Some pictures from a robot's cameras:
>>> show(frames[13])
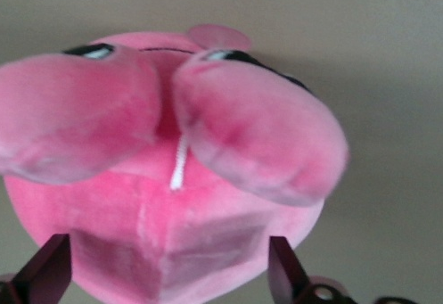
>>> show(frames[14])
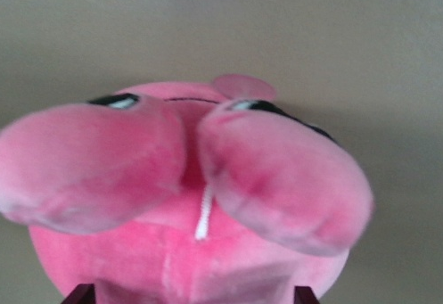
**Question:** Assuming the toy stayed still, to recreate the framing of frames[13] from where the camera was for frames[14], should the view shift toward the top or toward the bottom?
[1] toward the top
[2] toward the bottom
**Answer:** 2

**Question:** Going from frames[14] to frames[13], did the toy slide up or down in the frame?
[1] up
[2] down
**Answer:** 1

